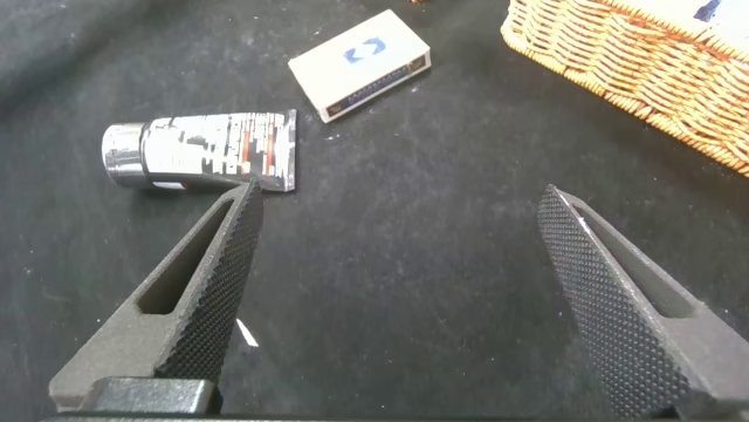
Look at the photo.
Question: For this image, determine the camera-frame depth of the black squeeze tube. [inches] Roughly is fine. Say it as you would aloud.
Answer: ten inches

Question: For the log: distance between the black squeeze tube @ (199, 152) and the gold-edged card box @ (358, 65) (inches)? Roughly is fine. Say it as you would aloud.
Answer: five inches

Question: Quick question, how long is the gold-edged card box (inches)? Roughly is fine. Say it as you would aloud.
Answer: four inches

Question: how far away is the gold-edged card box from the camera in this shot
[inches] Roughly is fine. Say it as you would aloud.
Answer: eleven inches

